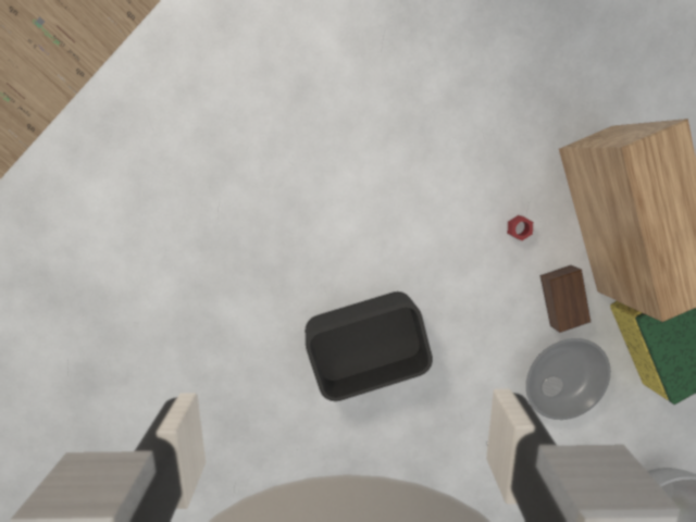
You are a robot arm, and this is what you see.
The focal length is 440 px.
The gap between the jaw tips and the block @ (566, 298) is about 33 centimetres.
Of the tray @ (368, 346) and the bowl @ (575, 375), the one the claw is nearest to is the tray.
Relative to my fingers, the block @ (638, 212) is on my right.
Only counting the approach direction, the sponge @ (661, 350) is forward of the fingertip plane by 23 centimetres.
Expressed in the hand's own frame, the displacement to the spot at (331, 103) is 1 centimetre left, 11 centimetres up and 26 centimetres forward.
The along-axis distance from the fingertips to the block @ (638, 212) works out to 20 centimetres.
